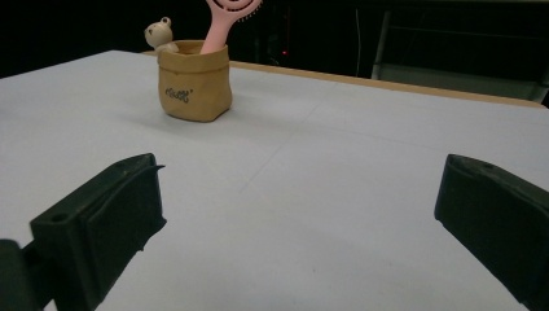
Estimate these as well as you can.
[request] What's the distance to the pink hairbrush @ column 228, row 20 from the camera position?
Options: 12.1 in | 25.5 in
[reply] 12.1 in
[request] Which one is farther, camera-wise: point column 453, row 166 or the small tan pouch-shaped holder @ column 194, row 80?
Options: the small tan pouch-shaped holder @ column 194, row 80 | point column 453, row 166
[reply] the small tan pouch-shaped holder @ column 194, row 80
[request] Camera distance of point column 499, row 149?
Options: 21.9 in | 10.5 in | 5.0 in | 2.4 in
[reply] 10.5 in
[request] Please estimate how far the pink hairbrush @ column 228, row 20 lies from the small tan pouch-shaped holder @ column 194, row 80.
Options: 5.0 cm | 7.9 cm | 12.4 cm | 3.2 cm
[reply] 7.9 cm
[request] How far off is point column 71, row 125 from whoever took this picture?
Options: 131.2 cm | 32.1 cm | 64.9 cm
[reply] 32.1 cm
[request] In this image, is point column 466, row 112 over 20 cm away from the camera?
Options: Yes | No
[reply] Yes
